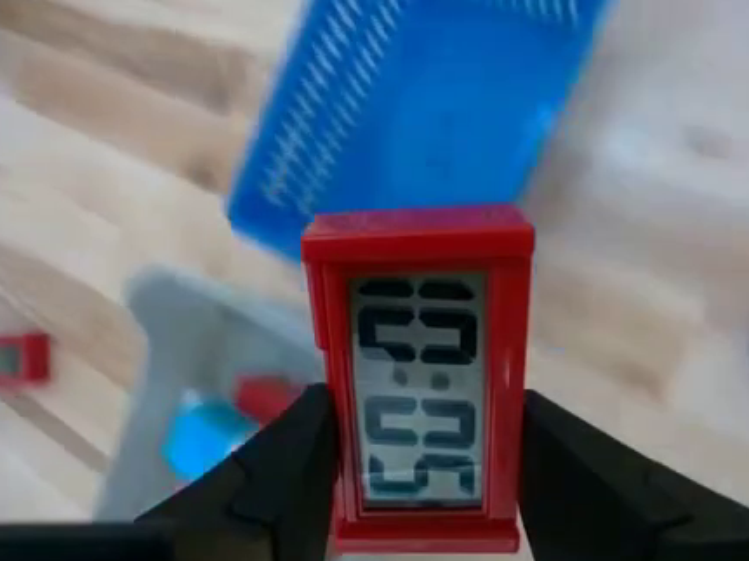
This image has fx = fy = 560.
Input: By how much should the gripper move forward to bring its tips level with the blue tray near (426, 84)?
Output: Ignoring sideways offset, the blue tray near (426, 84) is ahead of the fingertips along the tool axis by 0.197 metres.
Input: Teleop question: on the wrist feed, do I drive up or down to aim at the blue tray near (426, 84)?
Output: Aiming the end effector at the blue tray near (426, 84) requires, in the camera image, a move up.
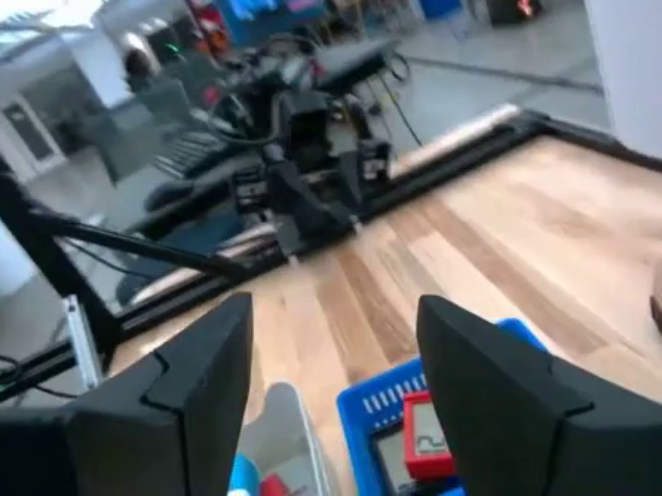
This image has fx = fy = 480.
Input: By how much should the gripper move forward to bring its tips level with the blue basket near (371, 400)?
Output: Ignoring sideways offset, the blue basket near (371, 400) is ahead of the fingertips along the tool axis by 0.213 metres.
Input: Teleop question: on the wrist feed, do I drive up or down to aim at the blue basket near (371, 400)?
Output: Aiming the end effector at the blue basket near (371, 400) requires, in the camera image, a move down.
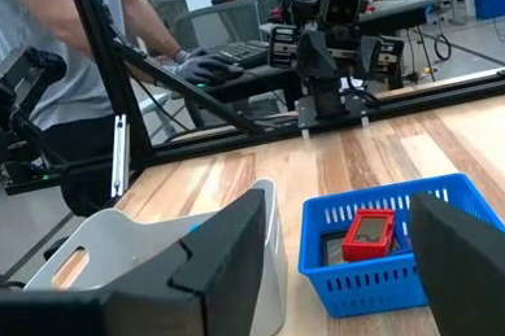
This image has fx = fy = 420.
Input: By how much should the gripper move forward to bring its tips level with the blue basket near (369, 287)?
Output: Ignoring sideways offset, the blue basket near (369, 287) is ahead of the fingertips along the tool axis by 0.158 metres.
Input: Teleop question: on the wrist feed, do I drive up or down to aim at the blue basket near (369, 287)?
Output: Aiming the end effector at the blue basket near (369, 287) requires, in the camera image, a move down.
